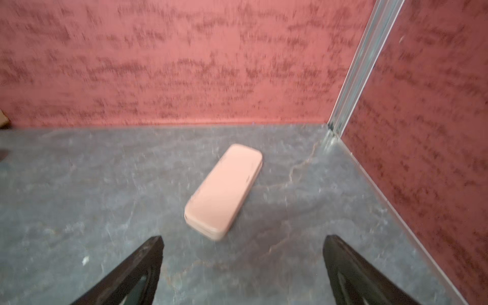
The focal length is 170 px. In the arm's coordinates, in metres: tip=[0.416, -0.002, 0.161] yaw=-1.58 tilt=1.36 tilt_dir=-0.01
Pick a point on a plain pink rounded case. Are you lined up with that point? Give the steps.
Plain pink rounded case: pixel (224, 190)
Going straight down, the gripper lands: below the image
Gap right in the image: about -0.026 m
Gap up in the image: about 0.128 m
Image right, in the arm's axes = (cos(yaw), sin(yaw)) = (cos(-1.58), sin(-1.58)) = (-0.009, -1.000)
Image up, in the arm's axes = (-sin(yaw), cos(yaw)) = (1.000, -0.009)
Move = gap right * image right + gap up * image up = -0.026 * (-0.009, -1.000) + 0.128 * (1.000, -0.009) = (0.128, 0.025) m
New position = tip + move = (0.416, -0.002) + (0.128, 0.025) = (0.544, 0.023) m
Distance to move = sqrt(0.128^2 + 0.025^2) = 0.130 m
Lined up (within 0.02 m)? 0.130 >= 0.02, so no
